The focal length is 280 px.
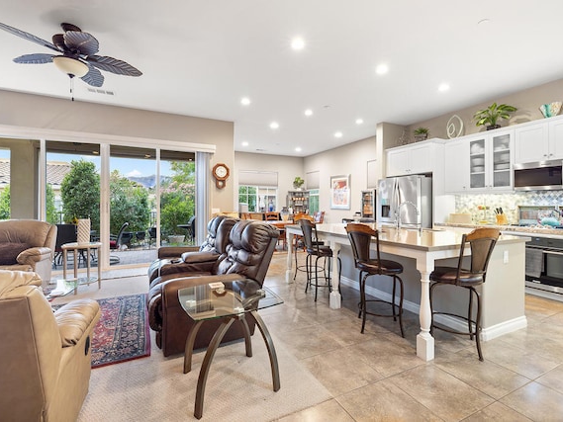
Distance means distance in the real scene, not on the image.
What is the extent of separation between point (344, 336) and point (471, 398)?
1.07 m

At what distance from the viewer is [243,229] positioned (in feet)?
9.11

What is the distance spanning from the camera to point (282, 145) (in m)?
8.83

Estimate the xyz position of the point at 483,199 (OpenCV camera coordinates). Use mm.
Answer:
(3747, -221, 5168)

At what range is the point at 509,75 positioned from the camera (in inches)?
159

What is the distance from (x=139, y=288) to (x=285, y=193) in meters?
6.92

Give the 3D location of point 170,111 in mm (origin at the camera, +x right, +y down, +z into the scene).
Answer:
(-2255, -2034, 5633)

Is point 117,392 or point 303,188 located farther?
point 303,188

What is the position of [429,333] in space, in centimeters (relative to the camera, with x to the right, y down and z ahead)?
(133, 110, 250)

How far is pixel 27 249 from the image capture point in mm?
3728

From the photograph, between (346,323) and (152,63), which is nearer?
(346,323)

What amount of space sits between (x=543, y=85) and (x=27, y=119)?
8.48 metres

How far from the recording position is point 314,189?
1017cm

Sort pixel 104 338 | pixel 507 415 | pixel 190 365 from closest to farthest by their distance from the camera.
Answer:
pixel 507 415 → pixel 190 365 → pixel 104 338

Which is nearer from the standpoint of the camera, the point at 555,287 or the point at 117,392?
the point at 117,392

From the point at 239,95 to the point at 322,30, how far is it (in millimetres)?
2165

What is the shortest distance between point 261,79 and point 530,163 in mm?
4254

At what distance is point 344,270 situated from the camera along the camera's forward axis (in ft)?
14.5

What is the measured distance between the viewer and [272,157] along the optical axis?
402 inches

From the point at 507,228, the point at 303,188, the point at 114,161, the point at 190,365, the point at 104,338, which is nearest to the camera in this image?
the point at 190,365

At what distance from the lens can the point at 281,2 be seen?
260 cm

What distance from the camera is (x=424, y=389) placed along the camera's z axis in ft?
6.26

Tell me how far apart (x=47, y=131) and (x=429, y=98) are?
266 inches
